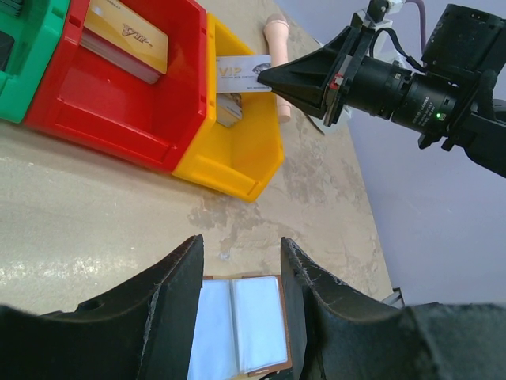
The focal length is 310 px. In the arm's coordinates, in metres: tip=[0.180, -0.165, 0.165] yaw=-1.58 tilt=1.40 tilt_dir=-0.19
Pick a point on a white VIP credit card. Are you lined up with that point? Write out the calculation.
White VIP credit card: pixel (238, 71)
Spot straight below the gripper: (97, 285)
Offset right in the picture ≈ 0.072 m
Offset up in the picture ≈ 0.244 m
Picture right, in the arm's axes = (cos(yaw), sin(yaw)) = (cos(-1.58), sin(-1.58)) = (-0.009, -1.000)
Picture up, in the arm's axes = (-sin(yaw), cos(yaw)) = (1.000, -0.009)
Move = offset right · picture right + offset up · picture up = 0.072 · (-0.009, -1.000) + 0.244 · (1.000, -0.009) = (0.243, -0.074) m
Target = tip + move = (0.180, -0.165) + (0.243, -0.074) = (0.423, -0.239) m
Distance to move = √(0.243² + (-0.074)²) = 0.254 m
Lined up (within 0.02 m)? 0.254 ≥ 0.02, so no
